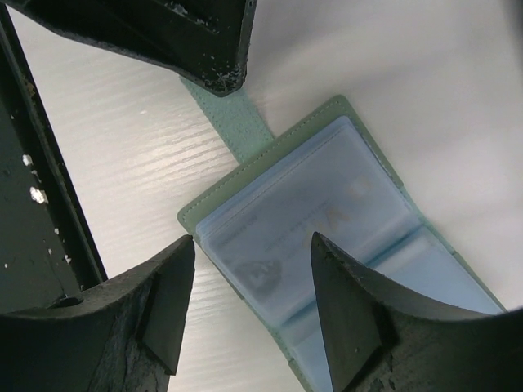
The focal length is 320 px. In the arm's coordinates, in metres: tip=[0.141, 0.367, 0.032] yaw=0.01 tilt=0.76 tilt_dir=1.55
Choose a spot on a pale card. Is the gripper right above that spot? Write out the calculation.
Pale card: pixel (303, 220)
Going straight down, the gripper lands at: (253, 236)
Error right in the image ≈ 0.025 m
Error up in the image ≈ 0.008 m
Image right, in the arm's axes = (cos(yaw), sin(yaw)) = (cos(0.01), sin(0.01)) = (1.000, 0.010)
Image up, in the arm's axes = (-sin(yaw), cos(yaw)) = (-0.010, 1.000)
Move = error right × image right + error up × image up = 0.025 × (1.000, 0.010) + 0.008 × (-0.010, 1.000) = (0.025, 0.008) m
New position = tip + move = (0.141, 0.367) + (0.025, 0.008) = (0.166, 0.375) m
Distance to move = √(0.025² + 0.008²) = 0.026 m
Lined up (within 0.02 m)? 0.026 ≥ 0.02, so no
